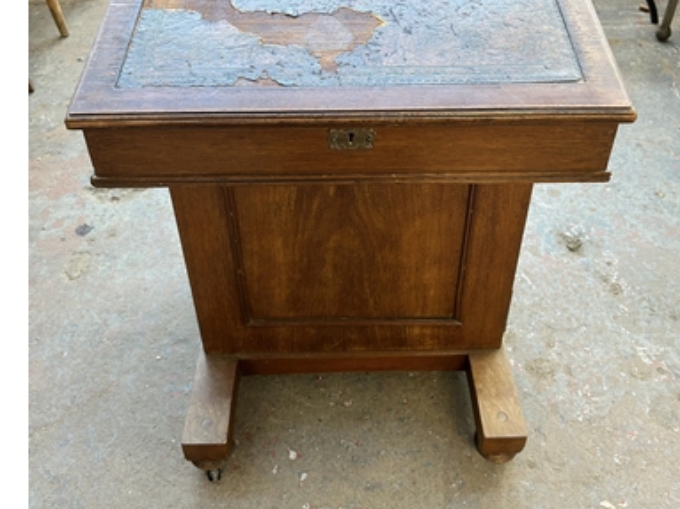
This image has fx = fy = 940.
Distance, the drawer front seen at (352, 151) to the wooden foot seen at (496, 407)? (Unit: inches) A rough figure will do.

20

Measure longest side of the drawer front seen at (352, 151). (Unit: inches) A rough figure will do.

21

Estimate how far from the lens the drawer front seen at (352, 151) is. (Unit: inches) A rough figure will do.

38

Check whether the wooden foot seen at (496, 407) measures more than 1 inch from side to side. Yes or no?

Yes

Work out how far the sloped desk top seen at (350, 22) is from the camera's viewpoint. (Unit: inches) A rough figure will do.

41

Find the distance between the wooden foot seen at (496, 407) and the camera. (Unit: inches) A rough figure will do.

51

